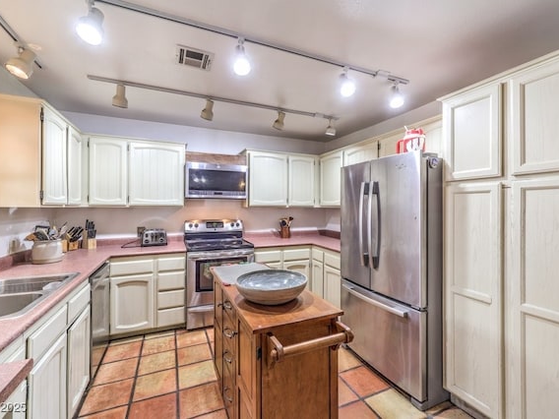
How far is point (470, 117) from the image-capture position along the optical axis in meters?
1.59

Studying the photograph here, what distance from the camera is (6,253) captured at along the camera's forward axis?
6.60 feet

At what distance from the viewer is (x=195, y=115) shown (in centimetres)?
308

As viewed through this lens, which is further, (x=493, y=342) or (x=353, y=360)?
(x=353, y=360)

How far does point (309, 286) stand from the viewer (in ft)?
11.1

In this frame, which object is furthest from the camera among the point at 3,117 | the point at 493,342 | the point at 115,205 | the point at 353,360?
the point at 115,205

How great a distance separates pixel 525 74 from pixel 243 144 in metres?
3.08

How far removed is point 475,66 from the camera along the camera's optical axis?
1.90m

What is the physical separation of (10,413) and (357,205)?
7.43 feet

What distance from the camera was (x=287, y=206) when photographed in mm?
3691

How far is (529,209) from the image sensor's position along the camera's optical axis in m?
1.32

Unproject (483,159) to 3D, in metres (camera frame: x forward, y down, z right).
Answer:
(1.53, -0.31, 1.26)

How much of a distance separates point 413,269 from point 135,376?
234 centimetres

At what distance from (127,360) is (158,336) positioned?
1.46 ft

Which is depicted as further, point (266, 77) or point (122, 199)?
point (122, 199)

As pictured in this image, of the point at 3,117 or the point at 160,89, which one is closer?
the point at 3,117

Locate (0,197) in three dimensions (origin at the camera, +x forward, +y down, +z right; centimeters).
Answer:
(180, -9, -193)

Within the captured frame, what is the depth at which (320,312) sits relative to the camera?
116 centimetres

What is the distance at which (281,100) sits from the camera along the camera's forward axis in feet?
8.60

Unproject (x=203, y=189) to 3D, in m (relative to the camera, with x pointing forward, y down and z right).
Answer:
(3.23, -0.26, -0.96)

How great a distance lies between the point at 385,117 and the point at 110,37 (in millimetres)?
2779

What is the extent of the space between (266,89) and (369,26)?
1096 millimetres

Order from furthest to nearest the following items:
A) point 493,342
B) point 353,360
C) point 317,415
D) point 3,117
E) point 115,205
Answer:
point 115,205, point 353,360, point 3,117, point 493,342, point 317,415
